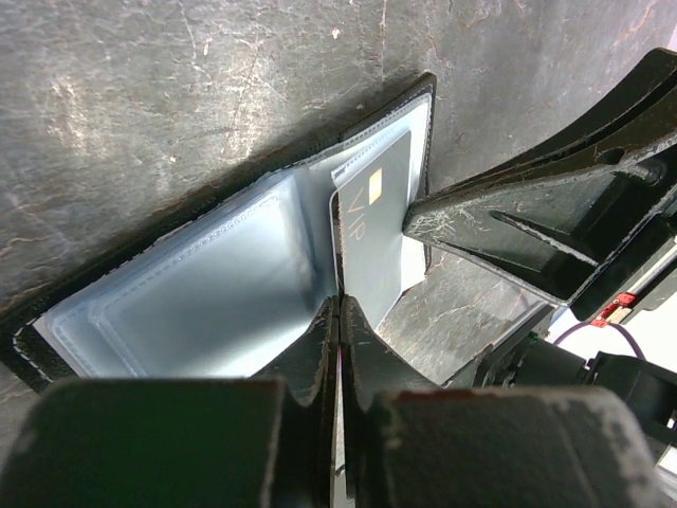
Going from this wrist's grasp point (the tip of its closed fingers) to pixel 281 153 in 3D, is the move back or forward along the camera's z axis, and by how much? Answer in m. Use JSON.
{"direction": "back", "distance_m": 0.022}

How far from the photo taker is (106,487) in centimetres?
2.9

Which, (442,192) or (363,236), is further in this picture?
(442,192)

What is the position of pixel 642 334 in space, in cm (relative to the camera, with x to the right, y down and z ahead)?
(47.7, 12.8, 65.7)

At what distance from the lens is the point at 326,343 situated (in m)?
0.100

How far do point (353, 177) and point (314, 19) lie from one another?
4.7cm

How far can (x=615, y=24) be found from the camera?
1.064 ft

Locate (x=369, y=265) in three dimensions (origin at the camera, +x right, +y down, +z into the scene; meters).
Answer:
(0.010, 0.004, 0.163)

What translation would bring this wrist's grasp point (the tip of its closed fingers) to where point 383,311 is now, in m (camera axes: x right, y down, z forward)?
(0.020, 0.007, 0.044)

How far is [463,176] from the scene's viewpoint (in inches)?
8.78

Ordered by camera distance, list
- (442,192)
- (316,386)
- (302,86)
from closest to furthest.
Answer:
(316,386), (302,86), (442,192)

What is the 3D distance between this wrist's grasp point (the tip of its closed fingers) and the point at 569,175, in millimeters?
100

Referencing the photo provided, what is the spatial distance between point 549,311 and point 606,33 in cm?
30.4

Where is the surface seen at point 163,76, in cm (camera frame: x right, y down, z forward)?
(-4.1, -4.1, 9.4)

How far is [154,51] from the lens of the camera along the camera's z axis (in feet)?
0.298

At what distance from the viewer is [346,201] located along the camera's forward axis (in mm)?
136

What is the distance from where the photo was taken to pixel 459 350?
0.324m

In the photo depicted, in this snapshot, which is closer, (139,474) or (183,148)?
(139,474)

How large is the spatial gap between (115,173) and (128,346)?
4.4 centimetres

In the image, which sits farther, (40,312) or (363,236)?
(363,236)

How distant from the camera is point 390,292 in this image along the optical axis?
192 mm

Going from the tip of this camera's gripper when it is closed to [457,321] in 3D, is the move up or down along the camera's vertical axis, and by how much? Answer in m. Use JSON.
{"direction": "down", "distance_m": 0.027}

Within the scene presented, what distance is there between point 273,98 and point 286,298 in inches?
2.56

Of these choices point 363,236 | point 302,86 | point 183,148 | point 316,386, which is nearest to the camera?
point 316,386

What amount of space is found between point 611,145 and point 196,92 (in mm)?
146

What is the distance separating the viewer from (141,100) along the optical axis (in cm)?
9.2

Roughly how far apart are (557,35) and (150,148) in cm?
25.7
